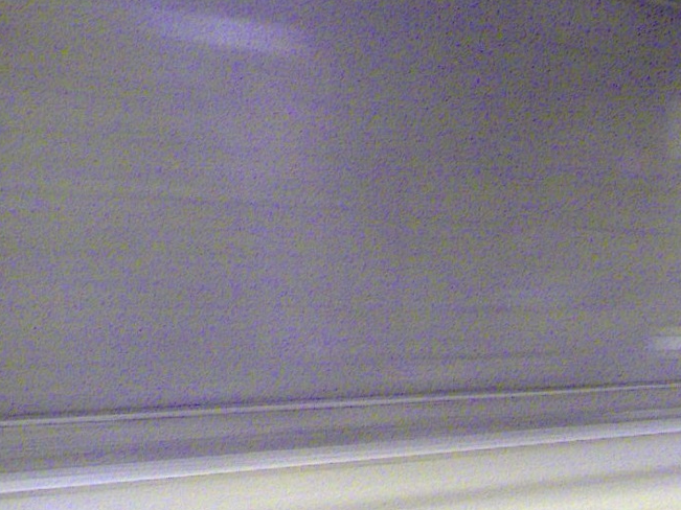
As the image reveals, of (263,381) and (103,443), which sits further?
(263,381)

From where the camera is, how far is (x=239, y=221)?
32.3 ft

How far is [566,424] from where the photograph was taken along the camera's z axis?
10.3 metres

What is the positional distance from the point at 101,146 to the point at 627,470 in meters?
5.14

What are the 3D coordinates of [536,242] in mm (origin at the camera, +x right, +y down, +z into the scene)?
(2237, -131, 11912)

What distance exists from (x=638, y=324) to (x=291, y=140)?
539 cm

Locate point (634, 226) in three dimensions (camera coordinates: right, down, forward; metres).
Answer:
(3.61, -0.34, 12.81)

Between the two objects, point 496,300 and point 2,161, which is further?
point 496,300

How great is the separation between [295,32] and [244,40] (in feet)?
1.99

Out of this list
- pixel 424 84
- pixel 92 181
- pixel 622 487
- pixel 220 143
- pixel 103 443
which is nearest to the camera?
pixel 622 487

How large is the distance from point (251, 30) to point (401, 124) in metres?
1.92

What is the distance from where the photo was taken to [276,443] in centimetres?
874

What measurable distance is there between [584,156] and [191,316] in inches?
210

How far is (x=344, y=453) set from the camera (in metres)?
8.42

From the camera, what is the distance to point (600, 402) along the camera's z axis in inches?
441

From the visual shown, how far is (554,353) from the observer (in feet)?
39.9

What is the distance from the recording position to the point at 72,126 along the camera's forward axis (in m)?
8.96

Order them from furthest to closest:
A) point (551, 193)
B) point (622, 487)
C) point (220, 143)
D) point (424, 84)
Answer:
1. point (551, 193)
2. point (424, 84)
3. point (220, 143)
4. point (622, 487)

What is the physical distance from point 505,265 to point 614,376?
86.1 inches

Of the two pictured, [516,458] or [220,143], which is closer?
[516,458]

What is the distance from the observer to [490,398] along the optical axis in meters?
11.1

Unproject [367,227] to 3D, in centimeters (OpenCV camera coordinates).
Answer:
(27, -27, 1063)

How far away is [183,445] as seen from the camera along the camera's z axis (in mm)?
8447
